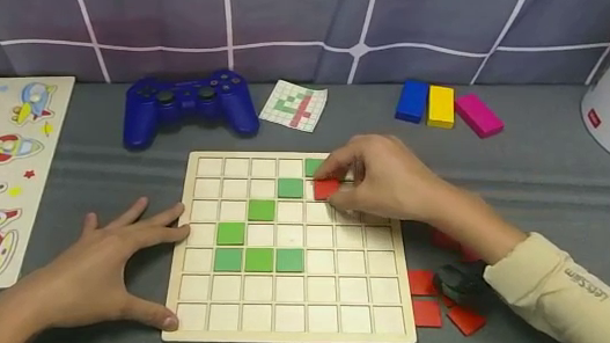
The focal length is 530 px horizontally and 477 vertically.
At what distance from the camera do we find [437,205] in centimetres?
45.9

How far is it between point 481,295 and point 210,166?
30.4cm

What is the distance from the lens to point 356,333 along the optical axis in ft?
1.61

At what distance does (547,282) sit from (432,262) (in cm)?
13.0

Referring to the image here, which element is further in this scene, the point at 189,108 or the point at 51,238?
the point at 189,108

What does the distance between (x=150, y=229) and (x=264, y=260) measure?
0.11m

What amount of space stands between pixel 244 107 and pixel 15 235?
27.6 centimetres

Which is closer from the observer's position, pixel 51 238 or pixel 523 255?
pixel 523 255

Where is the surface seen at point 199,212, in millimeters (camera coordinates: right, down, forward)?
(-108, 46, 549)

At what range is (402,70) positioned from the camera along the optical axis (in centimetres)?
66.2

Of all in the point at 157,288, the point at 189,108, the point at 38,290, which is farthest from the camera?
the point at 189,108

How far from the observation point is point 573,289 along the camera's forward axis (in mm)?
405

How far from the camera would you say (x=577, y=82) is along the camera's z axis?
27.43 inches

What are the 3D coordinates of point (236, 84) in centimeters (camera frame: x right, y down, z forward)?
(-8.0, -11.2, 60.5)

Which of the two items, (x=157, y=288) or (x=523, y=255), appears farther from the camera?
(x=157, y=288)

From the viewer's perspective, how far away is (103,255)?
436mm

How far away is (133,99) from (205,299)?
0.26 m

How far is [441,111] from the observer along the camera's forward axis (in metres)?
0.64

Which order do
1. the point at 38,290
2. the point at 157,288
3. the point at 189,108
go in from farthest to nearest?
the point at 189,108 > the point at 157,288 > the point at 38,290

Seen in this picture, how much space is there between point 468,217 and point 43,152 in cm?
44.9

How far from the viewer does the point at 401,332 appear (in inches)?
19.29

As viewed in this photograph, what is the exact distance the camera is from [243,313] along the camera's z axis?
1.622 feet

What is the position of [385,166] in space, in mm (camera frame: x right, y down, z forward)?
(71, -6, 484)
